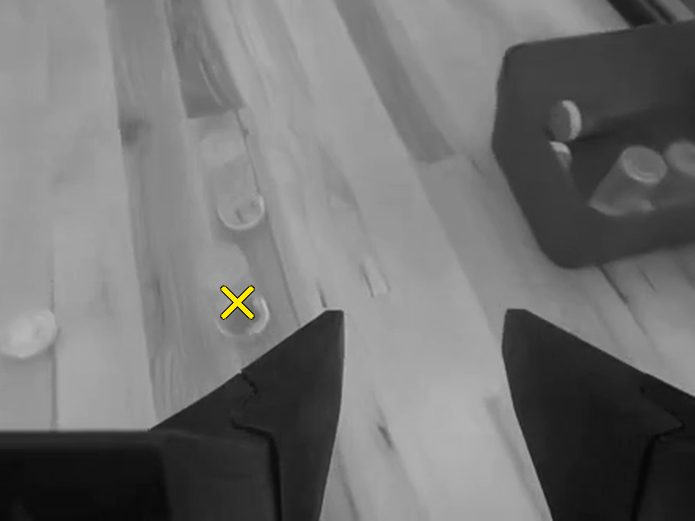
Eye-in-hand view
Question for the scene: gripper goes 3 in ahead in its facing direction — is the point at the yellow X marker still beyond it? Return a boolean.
true
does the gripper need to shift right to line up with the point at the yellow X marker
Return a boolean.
false
